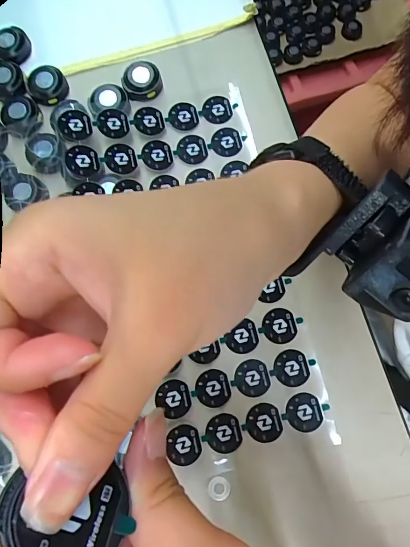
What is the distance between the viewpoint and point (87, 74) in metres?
0.303

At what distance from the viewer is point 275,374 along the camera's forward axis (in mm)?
249

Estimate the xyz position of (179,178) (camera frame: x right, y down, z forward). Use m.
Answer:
(-0.019, -0.072, 0.278)

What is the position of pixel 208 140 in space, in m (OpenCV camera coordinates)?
(0.003, -0.103, 0.285)

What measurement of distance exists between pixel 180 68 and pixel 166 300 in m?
0.276

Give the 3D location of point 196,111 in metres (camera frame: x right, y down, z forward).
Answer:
(-0.006, -0.128, 0.291)

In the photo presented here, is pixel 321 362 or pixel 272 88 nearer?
pixel 321 362

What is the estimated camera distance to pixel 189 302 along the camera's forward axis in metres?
0.092

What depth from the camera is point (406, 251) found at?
0.126m

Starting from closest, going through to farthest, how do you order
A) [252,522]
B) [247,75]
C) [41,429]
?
[41,429], [252,522], [247,75]

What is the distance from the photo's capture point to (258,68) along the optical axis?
0.976ft

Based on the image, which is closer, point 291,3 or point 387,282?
point 387,282

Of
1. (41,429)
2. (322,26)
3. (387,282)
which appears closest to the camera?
(41,429)

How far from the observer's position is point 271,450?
0.240 meters

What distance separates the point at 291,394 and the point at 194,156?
0.186 metres

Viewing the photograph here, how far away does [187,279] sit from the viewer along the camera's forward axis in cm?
9.2

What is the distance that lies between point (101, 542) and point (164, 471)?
0.87 inches

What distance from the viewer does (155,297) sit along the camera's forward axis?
89mm

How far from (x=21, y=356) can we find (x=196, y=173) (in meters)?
0.220

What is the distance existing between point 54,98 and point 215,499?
1.032ft

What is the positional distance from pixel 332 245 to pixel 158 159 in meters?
0.171

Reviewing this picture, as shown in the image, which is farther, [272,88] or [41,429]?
[272,88]

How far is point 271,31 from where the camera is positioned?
0.577 meters
